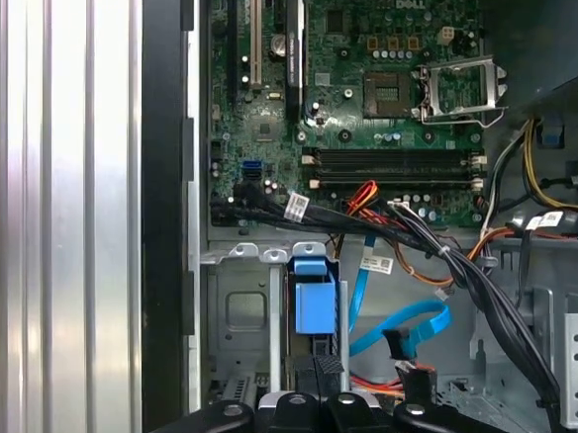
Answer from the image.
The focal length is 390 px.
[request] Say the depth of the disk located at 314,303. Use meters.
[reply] 0.205 m
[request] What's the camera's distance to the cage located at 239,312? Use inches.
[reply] 14.0 in
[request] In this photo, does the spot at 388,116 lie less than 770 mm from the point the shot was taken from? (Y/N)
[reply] Y
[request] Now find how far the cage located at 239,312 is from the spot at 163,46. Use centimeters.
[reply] 23.8 cm
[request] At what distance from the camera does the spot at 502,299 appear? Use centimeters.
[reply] 26.5 cm
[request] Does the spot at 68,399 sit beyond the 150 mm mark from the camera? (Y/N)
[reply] Y
